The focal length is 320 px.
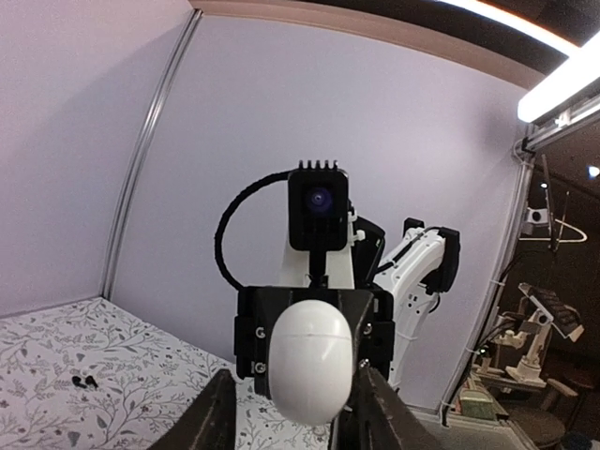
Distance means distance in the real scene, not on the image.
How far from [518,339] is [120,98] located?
159.2cm

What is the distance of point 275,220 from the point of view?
0.782 metres

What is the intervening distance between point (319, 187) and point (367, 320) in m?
0.079

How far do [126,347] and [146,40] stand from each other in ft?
2.571

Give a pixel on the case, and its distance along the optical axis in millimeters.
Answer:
(313, 357), 81 millimeters

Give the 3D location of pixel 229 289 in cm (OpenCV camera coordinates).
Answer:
(-17.4, 17.6, 79.6)

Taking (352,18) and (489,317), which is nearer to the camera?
(489,317)

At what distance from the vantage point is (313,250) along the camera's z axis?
0.198 m

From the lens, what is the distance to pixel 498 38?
186.4cm

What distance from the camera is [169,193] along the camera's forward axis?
2.748 feet

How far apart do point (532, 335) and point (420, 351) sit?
74.0 centimetres

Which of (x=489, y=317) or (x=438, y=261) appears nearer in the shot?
(x=438, y=261)

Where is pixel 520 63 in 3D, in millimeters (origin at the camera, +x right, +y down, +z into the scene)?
(1781, -1253, 1906)

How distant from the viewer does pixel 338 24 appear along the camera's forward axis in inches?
80.41

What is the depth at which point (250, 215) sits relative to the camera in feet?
2.604

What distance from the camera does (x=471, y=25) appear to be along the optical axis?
190.2 centimetres

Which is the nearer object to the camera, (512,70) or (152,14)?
(152,14)

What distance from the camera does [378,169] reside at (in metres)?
0.749
